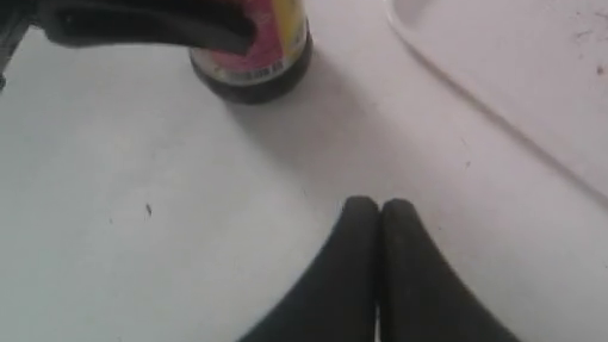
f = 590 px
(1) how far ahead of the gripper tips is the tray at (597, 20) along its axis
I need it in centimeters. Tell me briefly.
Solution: The tray: 25.4 cm.
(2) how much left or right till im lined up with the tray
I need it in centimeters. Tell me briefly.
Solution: Estimate: 13.8 cm to the right.
